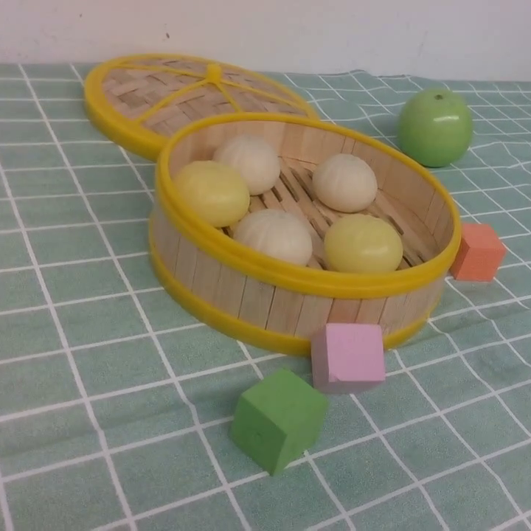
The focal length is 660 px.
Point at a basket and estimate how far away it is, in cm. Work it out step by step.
Pixel: (265, 299)
Edge pixels: (155, 203), (446, 271)
Span in the image = sqrt((446 - 155)**2 + (271 - 203)**2) = 299 px
Actual span ~ 18.8 cm
Distance from the camera = focal length * actual span / span in the image = 660 * 18.8 / 299 = 41.5 cm
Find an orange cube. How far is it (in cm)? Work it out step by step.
Pixel: (481, 253)
Edge pixels: (472, 281), (488, 225)
Span in the image = sqrt((488 - 472)**2 + (281 - 225)**2) = 58 px
Actual span ~ 4.9 cm
Distance from the camera = focal length * actual span / span in the image = 660 * 4.9 / 58 = 55.8 cm
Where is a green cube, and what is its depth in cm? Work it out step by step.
Pixel: (281, 406)
Edge pixels: (247, 454), (308, 384)
Span in the image = sqrt((308 - 247)**2 + (454 - 384)**2) = 93 px
Actual span ~ 4.6 cm
Distance from the camera = focal length * actual span / span in the image = 660 * 4.6 / 93 = 32.6 cm
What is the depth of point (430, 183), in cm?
52.0
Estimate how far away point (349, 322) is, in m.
0.400
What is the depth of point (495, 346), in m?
0.477
